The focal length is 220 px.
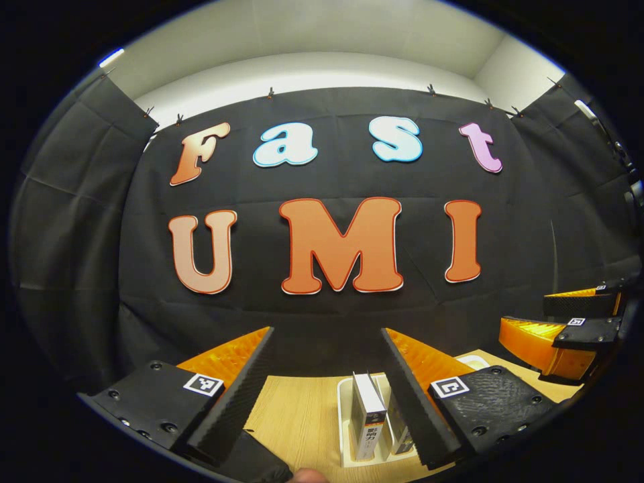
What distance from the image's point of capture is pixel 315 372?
0.645 m

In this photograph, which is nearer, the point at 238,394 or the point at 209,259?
the point at 238,394

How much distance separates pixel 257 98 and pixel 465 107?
1032 millimetres

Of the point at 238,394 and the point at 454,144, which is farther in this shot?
the point at 454,144

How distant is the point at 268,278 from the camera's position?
25.91 inches

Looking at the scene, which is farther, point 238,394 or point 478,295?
point 478,295

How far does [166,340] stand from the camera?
0.669m

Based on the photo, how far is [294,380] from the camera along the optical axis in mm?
629

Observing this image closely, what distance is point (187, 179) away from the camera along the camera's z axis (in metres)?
0.715

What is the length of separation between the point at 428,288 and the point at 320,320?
37.6cm

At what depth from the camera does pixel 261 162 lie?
0.699 m

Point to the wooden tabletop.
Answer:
[300,409]

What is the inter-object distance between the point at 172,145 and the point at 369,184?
3.047 feet

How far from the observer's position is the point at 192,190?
0.707 metres

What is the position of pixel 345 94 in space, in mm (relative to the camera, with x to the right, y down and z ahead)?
(98, -717, 717)

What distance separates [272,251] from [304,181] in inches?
11.00

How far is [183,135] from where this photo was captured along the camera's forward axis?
2.433 ft

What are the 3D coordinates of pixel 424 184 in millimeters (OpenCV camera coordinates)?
(355, -226, 665)
